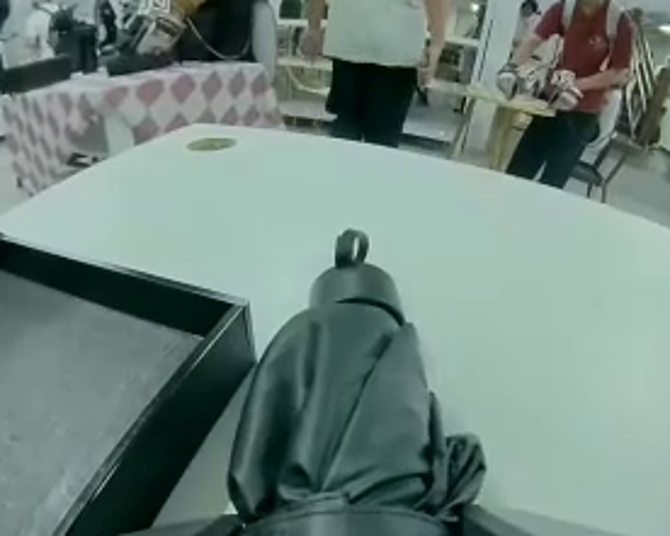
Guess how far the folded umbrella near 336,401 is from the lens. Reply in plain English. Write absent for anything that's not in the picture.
I'd say 9.3 cm.
